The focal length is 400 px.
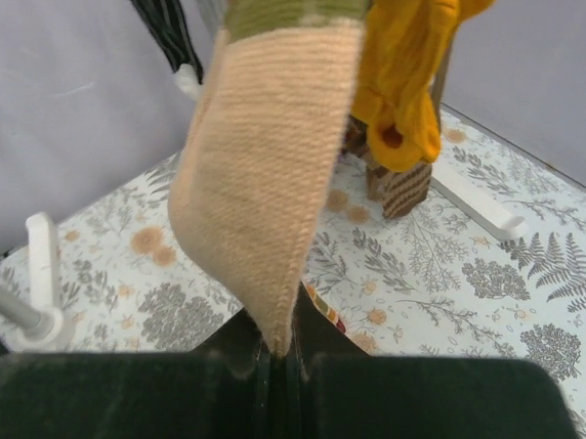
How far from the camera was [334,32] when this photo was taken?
6.7cm

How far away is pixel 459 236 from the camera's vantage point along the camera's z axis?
502mm

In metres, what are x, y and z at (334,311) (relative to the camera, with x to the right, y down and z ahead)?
(0.048, 0.107, 0.465)

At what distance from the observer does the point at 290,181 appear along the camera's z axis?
0.236 ft

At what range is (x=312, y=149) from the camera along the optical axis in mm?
70

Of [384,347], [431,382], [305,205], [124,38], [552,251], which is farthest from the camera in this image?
[124,38]

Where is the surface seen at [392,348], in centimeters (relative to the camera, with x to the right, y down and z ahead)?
(10.8, 14.0, 43.2)

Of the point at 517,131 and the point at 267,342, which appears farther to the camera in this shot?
the point at 517,131

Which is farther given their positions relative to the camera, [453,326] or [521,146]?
[521,146]

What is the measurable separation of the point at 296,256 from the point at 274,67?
0.034 meters

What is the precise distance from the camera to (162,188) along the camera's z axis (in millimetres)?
606

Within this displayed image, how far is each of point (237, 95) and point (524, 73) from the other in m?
0.575

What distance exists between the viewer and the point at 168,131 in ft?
2.136

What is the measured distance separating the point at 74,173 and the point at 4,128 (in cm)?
11.0

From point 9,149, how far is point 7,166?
0.083 ft

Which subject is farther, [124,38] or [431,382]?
[124,38]

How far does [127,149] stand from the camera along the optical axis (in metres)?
0.625

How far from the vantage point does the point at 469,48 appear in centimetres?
57.7

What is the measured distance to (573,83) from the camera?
0.488m

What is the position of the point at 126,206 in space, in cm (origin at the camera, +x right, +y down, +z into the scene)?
(-24.8, -2.0, 59.3)

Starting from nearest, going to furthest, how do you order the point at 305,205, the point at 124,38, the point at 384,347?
the point at 305,205, the point at 384,347, the point at 124,38

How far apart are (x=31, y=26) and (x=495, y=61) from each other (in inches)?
23.03

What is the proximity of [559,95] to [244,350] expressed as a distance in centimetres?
57.9
